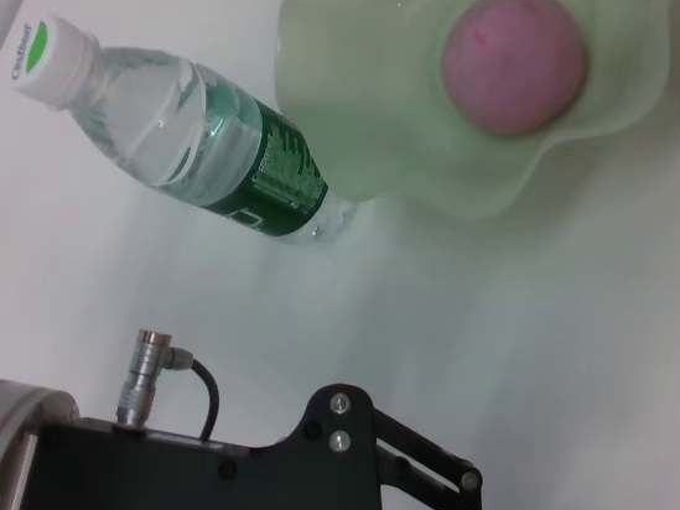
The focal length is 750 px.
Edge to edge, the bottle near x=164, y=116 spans 57mm.
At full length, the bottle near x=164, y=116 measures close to 177mm.
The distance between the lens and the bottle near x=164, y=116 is 311mm.
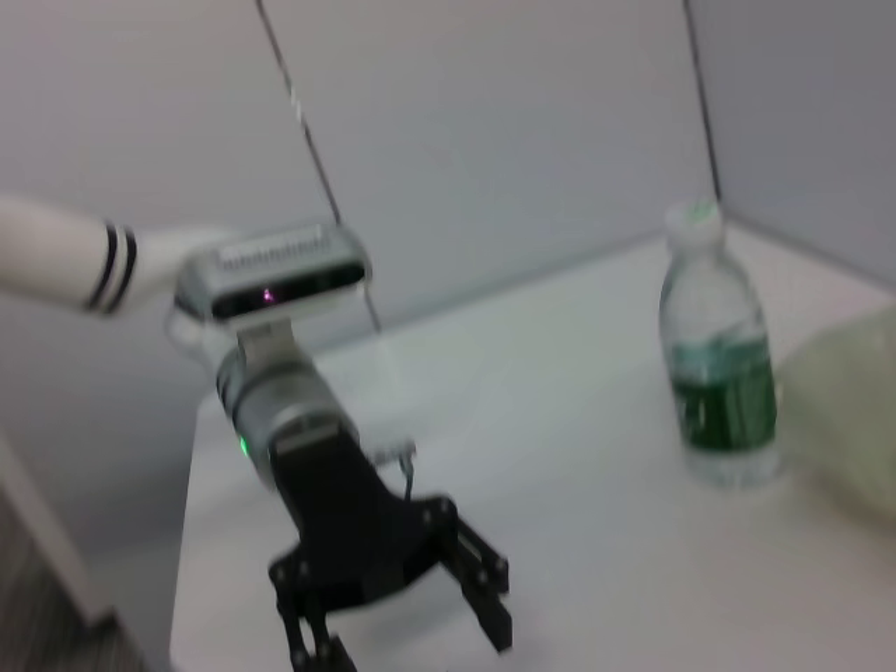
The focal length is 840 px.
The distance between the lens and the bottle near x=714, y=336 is 478mm.
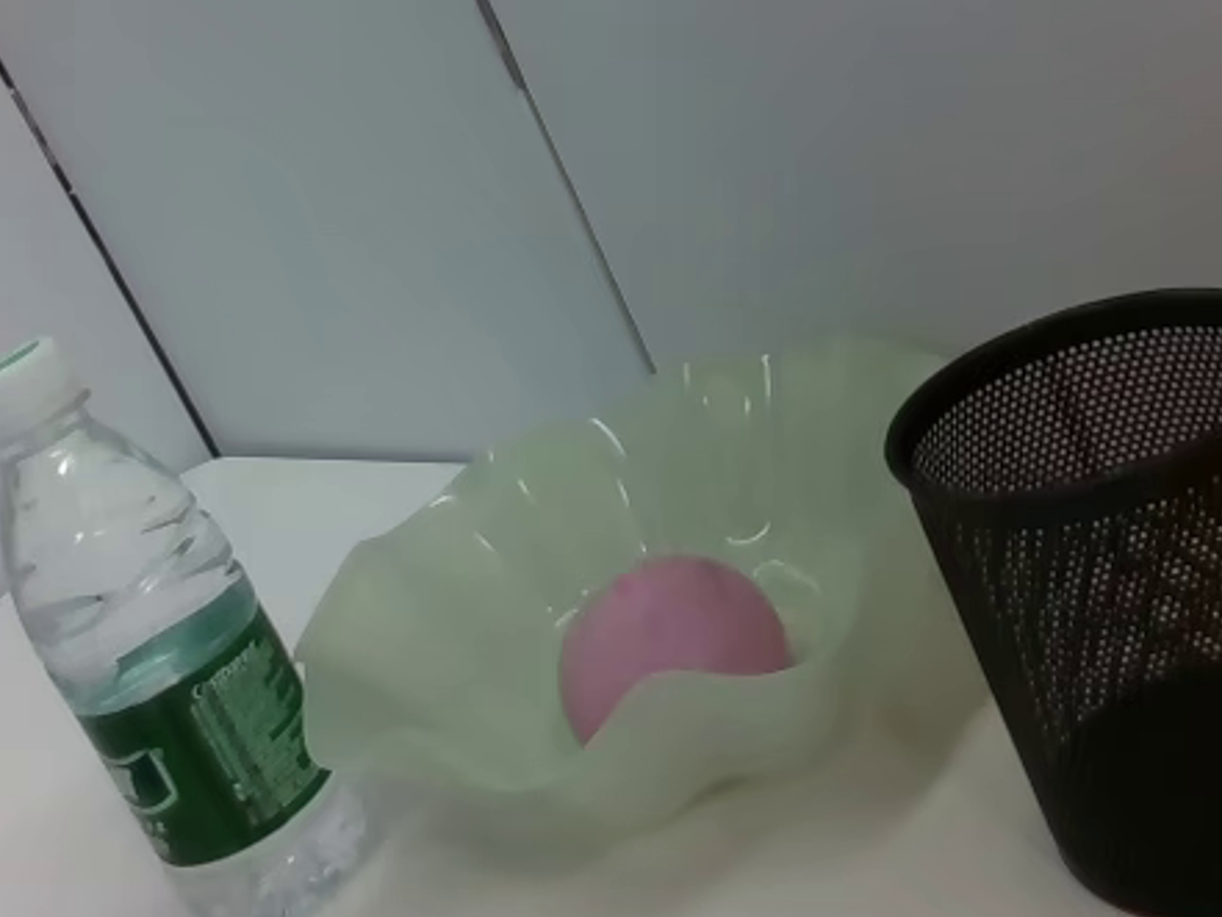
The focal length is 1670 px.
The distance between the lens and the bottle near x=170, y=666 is 457mm.
